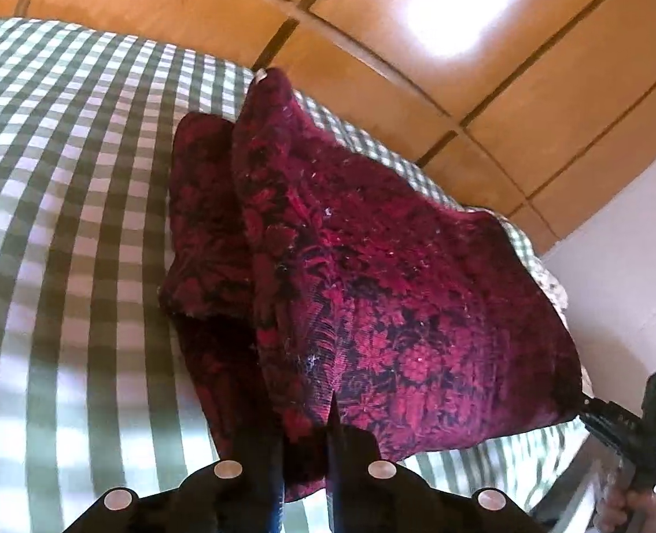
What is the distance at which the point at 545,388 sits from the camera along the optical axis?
0.743 feet

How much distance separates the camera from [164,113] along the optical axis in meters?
0.297

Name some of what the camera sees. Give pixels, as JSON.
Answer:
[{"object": "dark red floral garment", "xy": [363, 287]}]

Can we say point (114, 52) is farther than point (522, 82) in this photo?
No

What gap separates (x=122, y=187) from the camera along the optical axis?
0.711 ft

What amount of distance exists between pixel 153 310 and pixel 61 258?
6.3 centimetres

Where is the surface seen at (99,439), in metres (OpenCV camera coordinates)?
(-0.101, 0.074, 0.120)

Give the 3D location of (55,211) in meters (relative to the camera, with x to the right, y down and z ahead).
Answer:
(-0.165, -0.040, 0.171)

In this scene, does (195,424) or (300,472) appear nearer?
(300,472)

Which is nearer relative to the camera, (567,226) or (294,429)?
(294,429)

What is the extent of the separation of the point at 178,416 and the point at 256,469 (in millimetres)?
101

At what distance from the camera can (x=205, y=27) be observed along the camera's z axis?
1.357ft

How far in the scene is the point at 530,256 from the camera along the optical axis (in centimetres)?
85.1

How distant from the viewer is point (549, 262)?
1196 millimetres

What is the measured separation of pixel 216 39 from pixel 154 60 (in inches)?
5.06

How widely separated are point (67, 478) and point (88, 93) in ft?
1.038

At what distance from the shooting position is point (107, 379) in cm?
14.0

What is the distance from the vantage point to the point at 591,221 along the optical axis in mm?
1096
